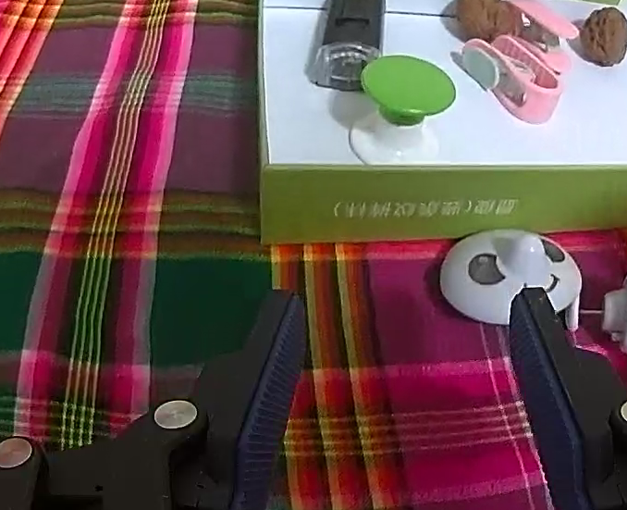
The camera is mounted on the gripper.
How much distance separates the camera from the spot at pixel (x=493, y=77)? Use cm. Approximately 23.0 cm.
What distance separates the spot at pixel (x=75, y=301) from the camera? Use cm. Approximately 16.5 cm.
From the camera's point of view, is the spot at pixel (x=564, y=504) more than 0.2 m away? No.
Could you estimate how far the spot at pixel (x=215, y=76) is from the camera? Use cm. Approximately 23.0 cm.
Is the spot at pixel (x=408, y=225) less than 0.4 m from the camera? Yes.
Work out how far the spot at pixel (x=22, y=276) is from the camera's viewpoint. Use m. Approximately 0.168 m.
